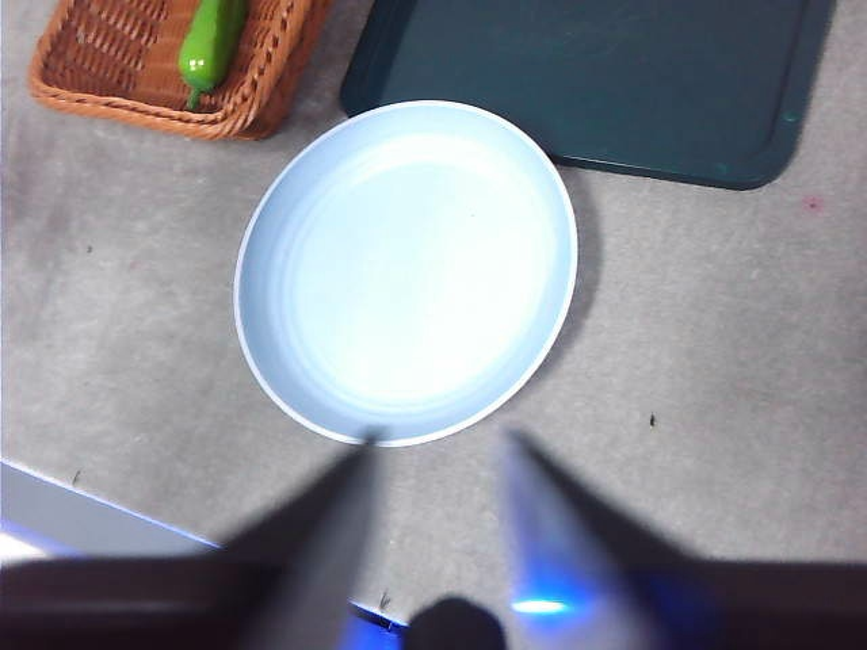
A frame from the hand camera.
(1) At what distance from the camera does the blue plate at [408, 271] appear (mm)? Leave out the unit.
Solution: 360
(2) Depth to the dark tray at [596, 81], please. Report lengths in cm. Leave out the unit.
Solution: 35.2
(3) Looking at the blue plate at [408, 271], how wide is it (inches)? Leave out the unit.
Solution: 8.0
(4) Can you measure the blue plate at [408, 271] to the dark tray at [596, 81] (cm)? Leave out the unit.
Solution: 15.4
